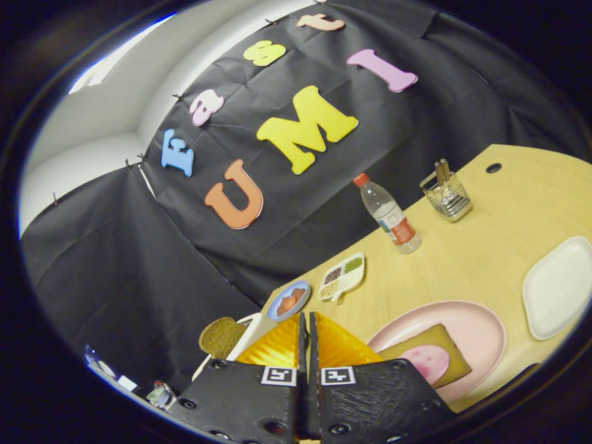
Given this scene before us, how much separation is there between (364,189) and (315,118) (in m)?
0.520

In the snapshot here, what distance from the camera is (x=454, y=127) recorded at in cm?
51.6

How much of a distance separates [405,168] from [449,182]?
39.4 cm

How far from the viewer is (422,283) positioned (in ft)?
1.003

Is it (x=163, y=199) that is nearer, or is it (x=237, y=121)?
(x=237, y=121)

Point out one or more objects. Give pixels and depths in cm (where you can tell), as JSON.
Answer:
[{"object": "bottle", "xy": [390, 216], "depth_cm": 38.7}, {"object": "table", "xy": [495, 246]}, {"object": "glass holder", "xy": [446, 195]}, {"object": "white divided tray", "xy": [342, 276], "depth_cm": 53.4}, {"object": "white toaster", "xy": [242, 340], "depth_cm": 22.9}, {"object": "bare white tray", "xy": [560, 287]}]

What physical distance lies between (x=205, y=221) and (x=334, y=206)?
67.8cm

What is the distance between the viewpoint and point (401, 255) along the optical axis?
0.429 m

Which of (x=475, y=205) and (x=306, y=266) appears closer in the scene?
(x=475, y=205)

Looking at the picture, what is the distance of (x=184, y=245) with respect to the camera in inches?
39.30

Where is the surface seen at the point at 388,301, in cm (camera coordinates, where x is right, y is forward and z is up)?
(18.2, 33.6, -18.5)

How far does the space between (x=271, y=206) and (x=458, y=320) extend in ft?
2.739

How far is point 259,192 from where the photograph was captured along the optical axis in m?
0.891

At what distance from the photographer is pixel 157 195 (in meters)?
0.995

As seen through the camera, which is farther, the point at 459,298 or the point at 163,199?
the point at 163,199

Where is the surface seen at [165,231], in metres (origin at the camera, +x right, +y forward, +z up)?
(-0.761, 0.967, -0.058)

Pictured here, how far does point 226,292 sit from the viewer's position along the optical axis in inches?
38.51

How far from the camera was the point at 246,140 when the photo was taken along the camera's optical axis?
829 mm
